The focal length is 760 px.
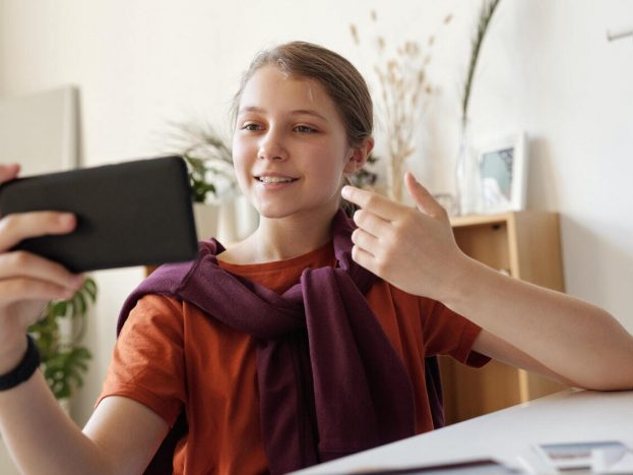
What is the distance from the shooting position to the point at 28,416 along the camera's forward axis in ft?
2.74

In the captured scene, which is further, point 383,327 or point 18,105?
point 18,105

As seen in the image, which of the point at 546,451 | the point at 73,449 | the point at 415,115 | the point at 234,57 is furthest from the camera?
the point at 234,57

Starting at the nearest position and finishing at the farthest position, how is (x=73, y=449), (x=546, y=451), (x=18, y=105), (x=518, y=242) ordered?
1. (x=546, y=451)
2. (x=73, y=449)
3. (x=518, y=242)
4. (x=18, y=105)

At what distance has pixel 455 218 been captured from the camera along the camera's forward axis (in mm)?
2304

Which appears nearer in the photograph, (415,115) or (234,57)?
(415,115)

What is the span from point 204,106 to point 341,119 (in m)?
2.05

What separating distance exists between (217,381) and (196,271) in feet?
0.58

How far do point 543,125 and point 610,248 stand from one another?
0.43 meters

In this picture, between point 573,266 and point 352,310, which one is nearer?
point 352,310

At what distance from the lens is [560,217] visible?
7.60ft

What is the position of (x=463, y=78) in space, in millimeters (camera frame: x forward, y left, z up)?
(2508, -482, 519)

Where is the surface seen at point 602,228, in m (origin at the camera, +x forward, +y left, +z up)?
(2.23, -0.83, 0.03)

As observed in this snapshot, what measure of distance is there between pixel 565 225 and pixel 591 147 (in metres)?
0.24

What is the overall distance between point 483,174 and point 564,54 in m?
0.43

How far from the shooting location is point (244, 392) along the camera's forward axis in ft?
3.70

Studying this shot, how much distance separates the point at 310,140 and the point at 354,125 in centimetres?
13

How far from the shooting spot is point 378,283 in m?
1.27

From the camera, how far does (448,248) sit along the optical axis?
0.92 metres

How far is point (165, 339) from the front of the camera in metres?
1.12

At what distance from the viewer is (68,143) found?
3.64m

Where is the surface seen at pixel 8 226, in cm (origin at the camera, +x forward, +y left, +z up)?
(73, 29, 1)

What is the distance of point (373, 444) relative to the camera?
3.68 feet
